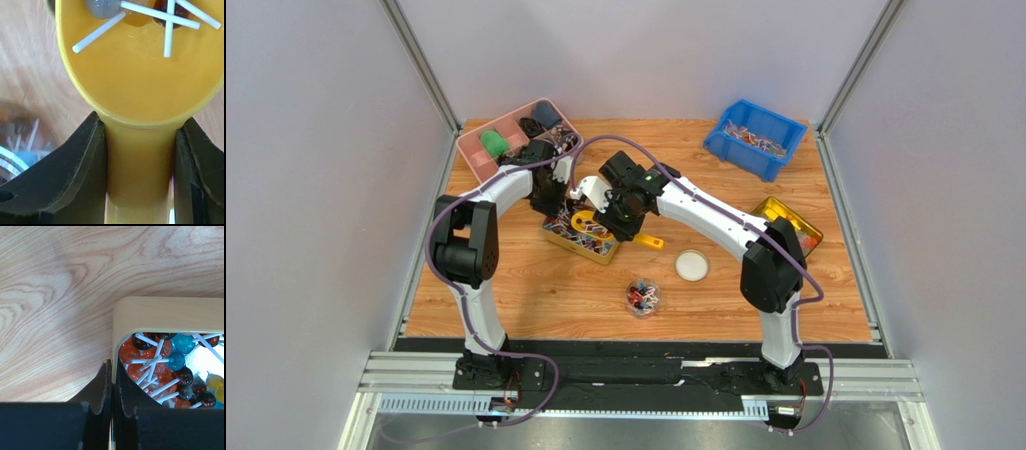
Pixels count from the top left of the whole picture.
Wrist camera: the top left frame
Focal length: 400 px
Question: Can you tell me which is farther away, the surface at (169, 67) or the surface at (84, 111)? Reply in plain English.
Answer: My answer is the surface at (84, 111).

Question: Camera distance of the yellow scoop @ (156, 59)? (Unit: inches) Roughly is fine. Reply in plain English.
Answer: The yellow scoop @ (156, 59) sits about 5 inches away.

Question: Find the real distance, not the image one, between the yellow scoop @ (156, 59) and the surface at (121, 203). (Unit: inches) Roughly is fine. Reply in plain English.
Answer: Estimated: 2 inches.

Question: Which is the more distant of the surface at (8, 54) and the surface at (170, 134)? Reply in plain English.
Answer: My answer is the surface at (8, 54).

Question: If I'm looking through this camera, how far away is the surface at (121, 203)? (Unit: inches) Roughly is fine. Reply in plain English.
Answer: Depth: 5 inches.

